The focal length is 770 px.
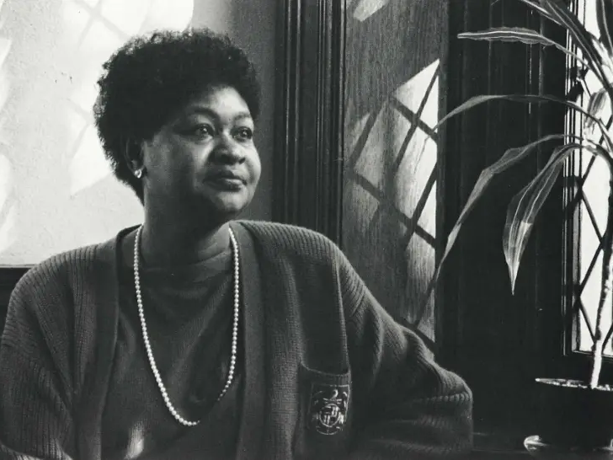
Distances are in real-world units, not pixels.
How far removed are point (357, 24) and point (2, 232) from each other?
2.94 feet

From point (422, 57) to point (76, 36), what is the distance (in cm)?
79

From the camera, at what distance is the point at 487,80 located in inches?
69.6

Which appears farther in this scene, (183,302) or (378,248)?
(378,248)

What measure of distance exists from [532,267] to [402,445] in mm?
746

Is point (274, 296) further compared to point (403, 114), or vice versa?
point (403, 114)

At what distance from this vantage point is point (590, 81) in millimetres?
1704

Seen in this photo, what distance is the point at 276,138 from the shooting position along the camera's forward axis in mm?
1722

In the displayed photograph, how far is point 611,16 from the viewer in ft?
4.55

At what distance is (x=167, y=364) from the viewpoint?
110 centimetres

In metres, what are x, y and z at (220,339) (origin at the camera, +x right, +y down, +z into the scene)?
(-0.13, 0.16, 1.13)

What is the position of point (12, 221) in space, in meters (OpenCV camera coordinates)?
(-0.56, -0.02, 1.48)

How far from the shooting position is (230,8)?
1.67m

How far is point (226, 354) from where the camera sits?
1122 millimetres

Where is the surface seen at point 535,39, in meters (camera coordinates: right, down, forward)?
(0.45, -0.38, 1.50)

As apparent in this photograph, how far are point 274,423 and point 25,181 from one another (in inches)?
28.6

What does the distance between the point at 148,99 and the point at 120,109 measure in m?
0.06

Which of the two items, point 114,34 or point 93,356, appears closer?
point 93,356

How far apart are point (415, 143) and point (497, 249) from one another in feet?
1.04

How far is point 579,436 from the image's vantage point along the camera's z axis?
1349 millimetres

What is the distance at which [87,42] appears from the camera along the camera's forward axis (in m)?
1.55
